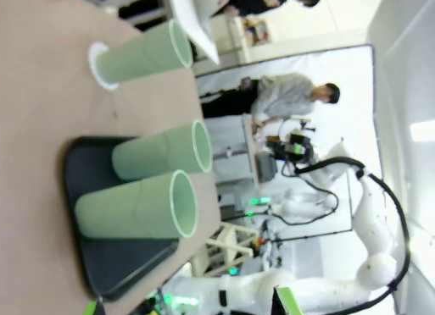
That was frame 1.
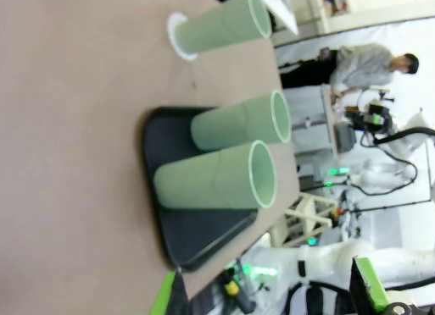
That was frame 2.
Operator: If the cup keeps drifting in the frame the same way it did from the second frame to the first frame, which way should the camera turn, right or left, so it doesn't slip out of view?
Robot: left
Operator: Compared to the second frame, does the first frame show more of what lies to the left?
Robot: no
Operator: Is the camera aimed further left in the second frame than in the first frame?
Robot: yes
